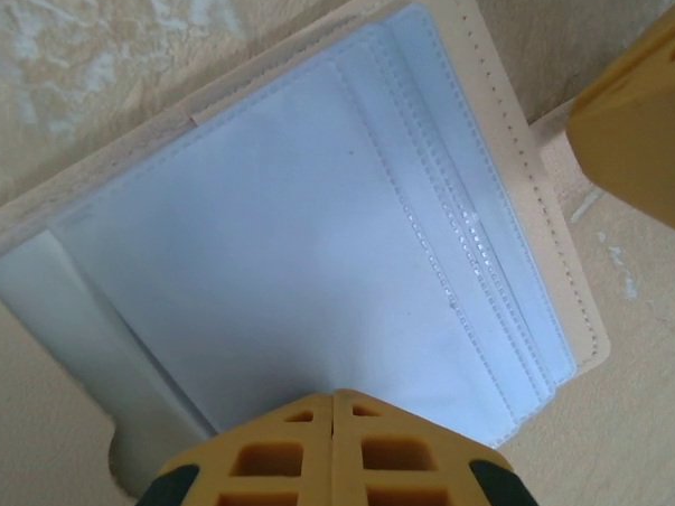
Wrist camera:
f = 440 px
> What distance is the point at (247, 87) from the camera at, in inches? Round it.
3 in.
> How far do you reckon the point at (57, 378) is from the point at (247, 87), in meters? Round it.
About 0.06 m.
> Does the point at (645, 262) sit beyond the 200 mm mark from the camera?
No.
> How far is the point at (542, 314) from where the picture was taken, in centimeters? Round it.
11 cm.
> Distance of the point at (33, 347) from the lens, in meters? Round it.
Around 0.07 m.
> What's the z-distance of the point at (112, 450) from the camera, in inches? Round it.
Depth: 3 in.
